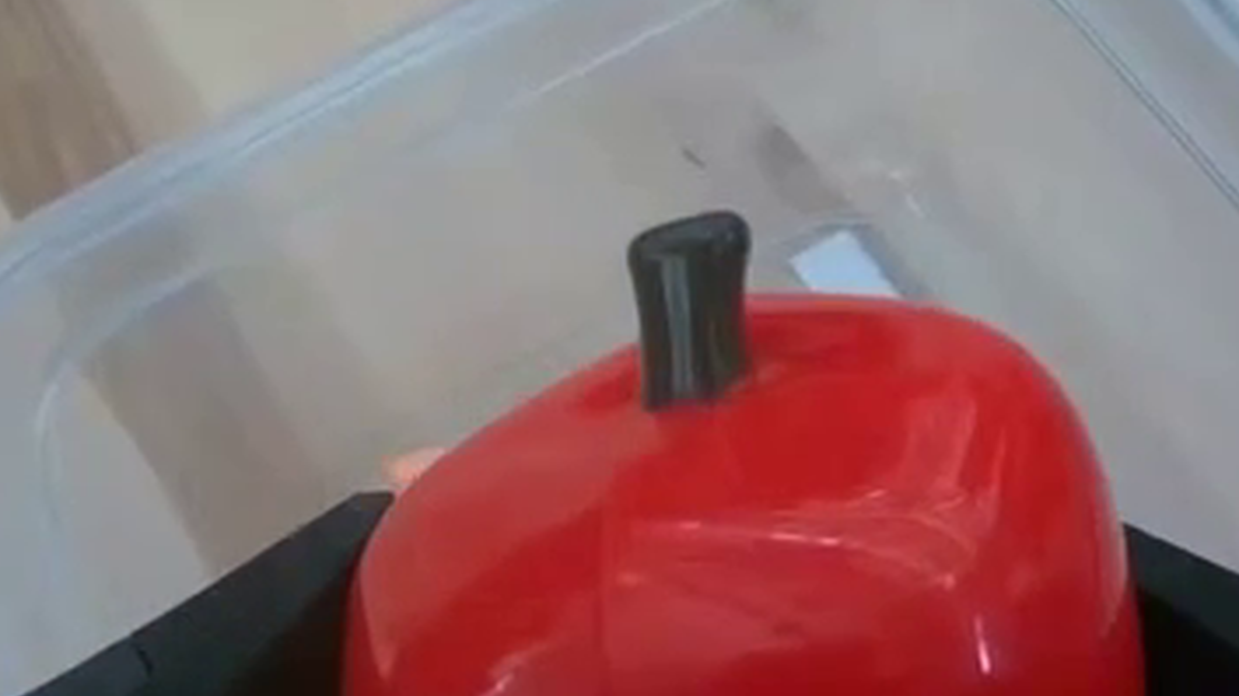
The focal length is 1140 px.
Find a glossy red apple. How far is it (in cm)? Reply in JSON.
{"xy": [743, 666], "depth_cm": 6.2}
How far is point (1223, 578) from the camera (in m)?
0.082
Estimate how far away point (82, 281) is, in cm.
14.4
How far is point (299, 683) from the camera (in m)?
0.077
